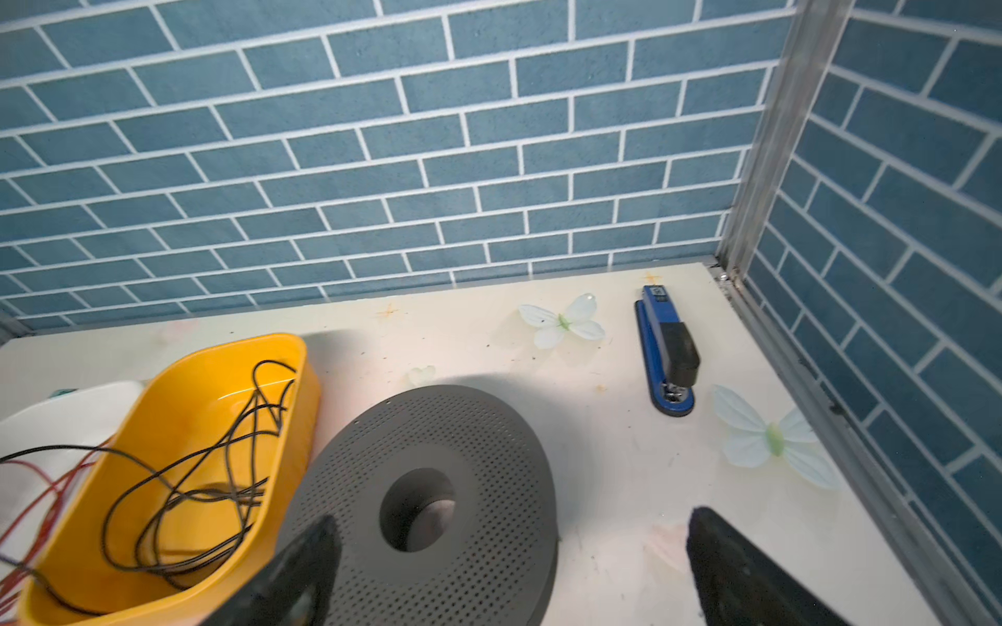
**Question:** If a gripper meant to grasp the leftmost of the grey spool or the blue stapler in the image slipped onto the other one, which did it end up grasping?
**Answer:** the blue stapler

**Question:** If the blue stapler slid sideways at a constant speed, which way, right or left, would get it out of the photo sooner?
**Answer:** right

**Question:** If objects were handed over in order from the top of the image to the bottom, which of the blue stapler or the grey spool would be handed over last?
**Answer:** the grey spool

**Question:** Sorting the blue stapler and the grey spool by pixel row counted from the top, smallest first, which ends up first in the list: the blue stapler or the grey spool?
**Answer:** the blue stapler

